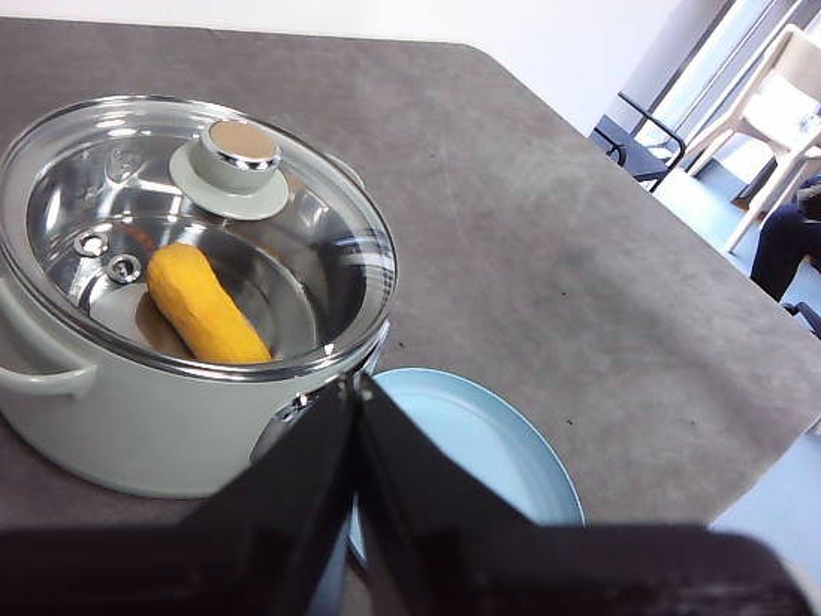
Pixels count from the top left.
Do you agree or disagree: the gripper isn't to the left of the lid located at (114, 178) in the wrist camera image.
agree
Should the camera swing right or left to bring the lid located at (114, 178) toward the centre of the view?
left
